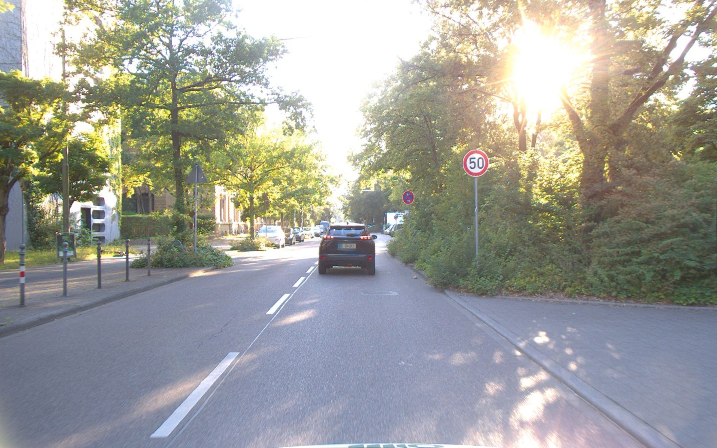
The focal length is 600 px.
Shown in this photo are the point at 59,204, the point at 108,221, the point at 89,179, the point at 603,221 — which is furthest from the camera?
the point at 108,221

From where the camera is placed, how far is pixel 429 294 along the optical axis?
13303 millimetres

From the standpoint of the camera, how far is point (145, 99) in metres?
20.3

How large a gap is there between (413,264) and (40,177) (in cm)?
1646

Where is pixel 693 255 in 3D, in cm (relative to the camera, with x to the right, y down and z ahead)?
(567, 58, 1038)

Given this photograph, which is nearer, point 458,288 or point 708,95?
point 458,288

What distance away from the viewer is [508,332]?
8.42 meters

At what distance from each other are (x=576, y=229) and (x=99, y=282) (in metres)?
11.8

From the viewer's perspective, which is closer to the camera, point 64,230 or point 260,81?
point 260,81

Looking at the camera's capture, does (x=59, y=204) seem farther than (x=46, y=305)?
Yes

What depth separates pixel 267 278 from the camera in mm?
17105

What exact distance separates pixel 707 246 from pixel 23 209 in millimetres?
27945

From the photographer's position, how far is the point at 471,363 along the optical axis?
6696mm

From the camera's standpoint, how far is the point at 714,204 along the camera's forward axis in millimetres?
10925

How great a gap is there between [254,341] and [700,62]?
10.7m

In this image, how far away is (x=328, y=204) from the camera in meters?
74.5

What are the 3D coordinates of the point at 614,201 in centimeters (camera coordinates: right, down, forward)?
(523, -38, 1259)

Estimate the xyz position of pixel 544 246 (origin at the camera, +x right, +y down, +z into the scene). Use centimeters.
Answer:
(420, 59, 1408)

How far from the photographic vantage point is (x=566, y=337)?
7.87 meters

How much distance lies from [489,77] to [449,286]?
4652 mm

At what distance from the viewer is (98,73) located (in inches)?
817

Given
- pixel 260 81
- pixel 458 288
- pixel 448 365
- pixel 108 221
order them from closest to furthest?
pixel 448 365
pixel 458 288
pixel 260 81
pixel 108 221

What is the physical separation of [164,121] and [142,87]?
153 cm
